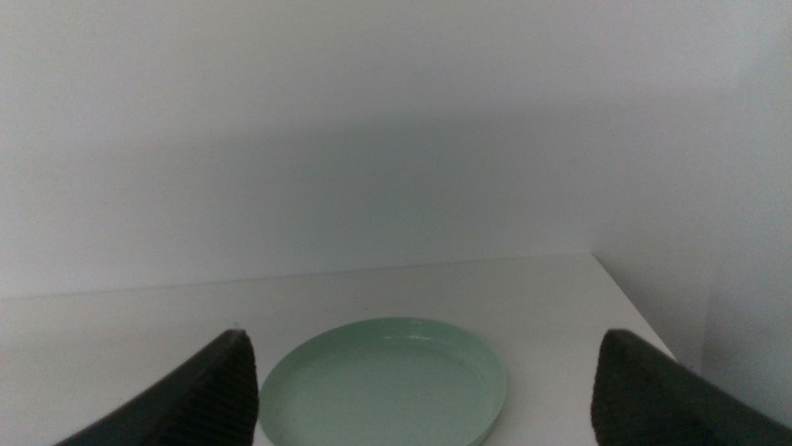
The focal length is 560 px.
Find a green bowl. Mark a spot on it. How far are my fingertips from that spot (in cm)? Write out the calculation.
Where the fingertips would meet: at (427, 371), depth: about 11.9 cm
Green bowl: at (391, 382), depth: about 45.7 cm
Ahead = object depth - fingertip depth = 45.7 - 11.9 = 33.8 cm
Right of the fingertips: about -1.0 cm
Down from the fingertips: about 9.9 cm
Straight-line distance = sqrt(ahead^2 + right^2 + down^2) = sqrt(33.8^2 + (-1.0)^2 + 9.9^2) = 35.2 cm
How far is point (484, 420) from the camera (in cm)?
40.2
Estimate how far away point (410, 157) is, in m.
0.630
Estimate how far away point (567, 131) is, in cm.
61.8
